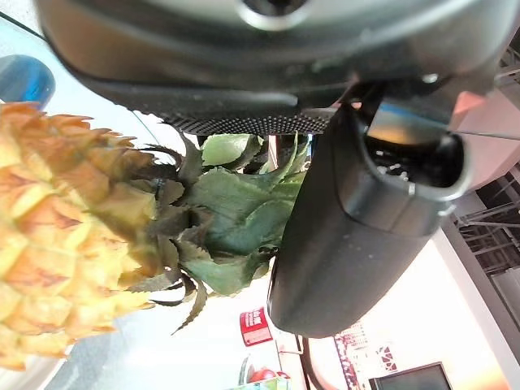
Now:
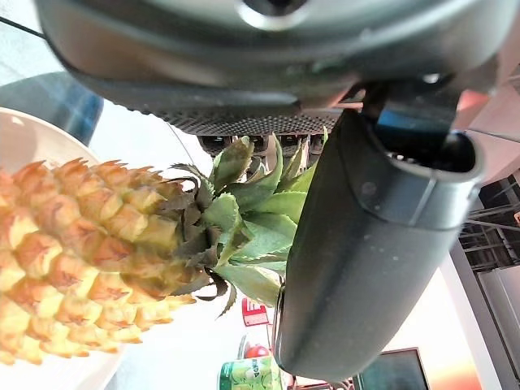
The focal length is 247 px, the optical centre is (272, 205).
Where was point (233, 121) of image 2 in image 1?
on the gripper
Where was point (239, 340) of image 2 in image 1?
[240, 364]
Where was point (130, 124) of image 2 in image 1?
[92, 111]
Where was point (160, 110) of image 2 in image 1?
on the gripper
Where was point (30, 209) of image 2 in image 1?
out of view
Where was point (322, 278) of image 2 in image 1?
on the gripper
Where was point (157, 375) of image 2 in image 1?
out of view
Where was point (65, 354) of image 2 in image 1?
out of view
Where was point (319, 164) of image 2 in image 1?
on the gripper
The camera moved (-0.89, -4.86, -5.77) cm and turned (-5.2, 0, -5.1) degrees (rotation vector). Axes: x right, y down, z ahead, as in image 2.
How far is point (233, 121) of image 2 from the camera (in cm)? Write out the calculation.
Match in image 1: it moves with the camera, so can't triangulate
Depth by eye ≈ 7.6 cm
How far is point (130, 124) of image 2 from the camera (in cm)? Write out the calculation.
Match in image 1: (92, 111)
Lens distortion: small
With the camera's turn undone = (92, 111) rotated by (5.2, 0, 5.1) degrees = (95, 68)
Disparity in y = 68 - 124 = -56 px
Pixels from centre = 68 - 205 = -137 px
Depth = (focal length * move down - pixels from centre * move ahead) / disparity = (247 * (-4.86) - (-137) * (-5.77)) / (-56) = (-1200.42 - 790.49) / (-56) = -1990.91 / (-56) = 35.6 cm
